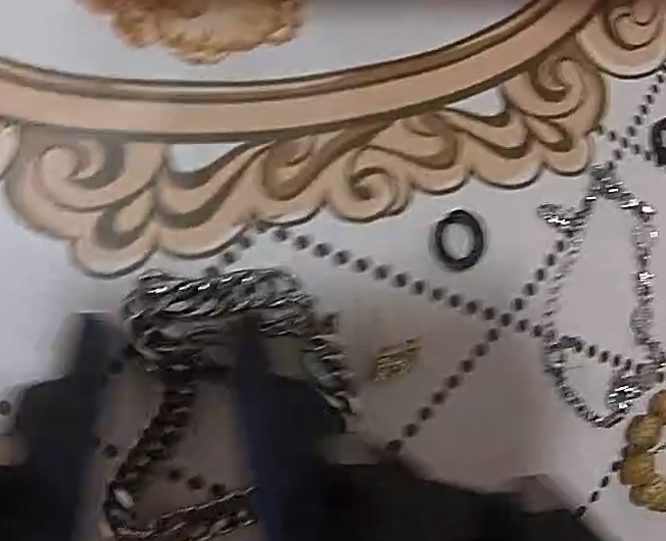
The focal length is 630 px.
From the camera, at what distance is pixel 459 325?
0.472ft

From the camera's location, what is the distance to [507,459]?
0.477ft

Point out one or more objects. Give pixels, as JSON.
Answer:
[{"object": "heavy silver chain bracelet", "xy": [209, 321]}]

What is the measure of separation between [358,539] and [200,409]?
60mm

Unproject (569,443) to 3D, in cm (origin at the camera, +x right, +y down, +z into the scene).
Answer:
(6.3, 4.5, 15.0)

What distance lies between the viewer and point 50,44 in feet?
0.408

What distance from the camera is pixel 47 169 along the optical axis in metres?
0.123

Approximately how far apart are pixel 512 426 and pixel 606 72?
98mm

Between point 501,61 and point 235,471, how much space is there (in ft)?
0.382

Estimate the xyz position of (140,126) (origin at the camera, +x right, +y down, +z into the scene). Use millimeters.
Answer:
(-41, -31, 129)

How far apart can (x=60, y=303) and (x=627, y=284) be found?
141 millimetres

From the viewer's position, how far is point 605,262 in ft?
0.512

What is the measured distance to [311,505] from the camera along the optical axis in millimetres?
85

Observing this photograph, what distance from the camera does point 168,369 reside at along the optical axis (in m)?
0.127

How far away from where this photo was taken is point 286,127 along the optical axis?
0.137 metres

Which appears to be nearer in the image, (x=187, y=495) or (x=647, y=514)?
(x=187, y=495)

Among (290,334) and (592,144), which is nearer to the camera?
(290,334)
